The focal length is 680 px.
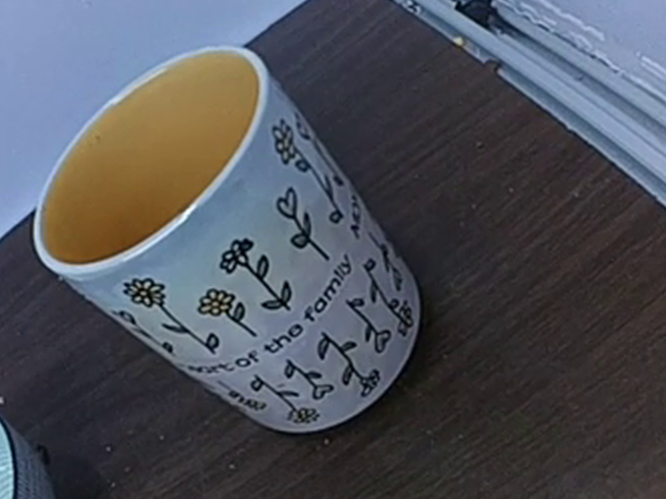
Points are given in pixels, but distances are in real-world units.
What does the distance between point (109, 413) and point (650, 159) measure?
0.898ft

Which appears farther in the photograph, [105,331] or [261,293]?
[105,331]

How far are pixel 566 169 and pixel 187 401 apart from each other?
0.626ft

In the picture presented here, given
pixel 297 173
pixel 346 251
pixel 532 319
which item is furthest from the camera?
pixel 532 319

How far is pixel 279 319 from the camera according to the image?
0.195 meters

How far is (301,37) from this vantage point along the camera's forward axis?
1.410 ft

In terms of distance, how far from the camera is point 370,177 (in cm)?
32.1

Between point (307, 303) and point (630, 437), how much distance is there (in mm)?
110

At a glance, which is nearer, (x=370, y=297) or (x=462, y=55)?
(x=370, y=297)

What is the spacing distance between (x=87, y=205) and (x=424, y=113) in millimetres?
178

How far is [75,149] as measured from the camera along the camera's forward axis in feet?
0.714

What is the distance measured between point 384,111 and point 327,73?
0.064m

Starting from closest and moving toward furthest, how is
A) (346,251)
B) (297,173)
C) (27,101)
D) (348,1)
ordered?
(297,173), (346,251), (348,1), (27,101)

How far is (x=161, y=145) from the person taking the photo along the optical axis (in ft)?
0.755

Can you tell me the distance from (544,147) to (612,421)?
0.415 feet

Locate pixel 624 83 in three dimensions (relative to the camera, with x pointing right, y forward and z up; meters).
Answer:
(0.151, 0.322, 0.084)

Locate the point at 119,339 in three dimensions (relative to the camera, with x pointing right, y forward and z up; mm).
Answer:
(-110, 339, -47)

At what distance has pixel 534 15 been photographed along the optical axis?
0.371m

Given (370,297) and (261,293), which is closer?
(261,293)

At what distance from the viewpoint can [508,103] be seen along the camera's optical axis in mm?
305

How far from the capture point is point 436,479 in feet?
0.722

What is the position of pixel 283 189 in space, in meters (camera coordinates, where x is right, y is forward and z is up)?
(-0.013, 0.181, 0.016)

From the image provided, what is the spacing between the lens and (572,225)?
25.2 centimetres
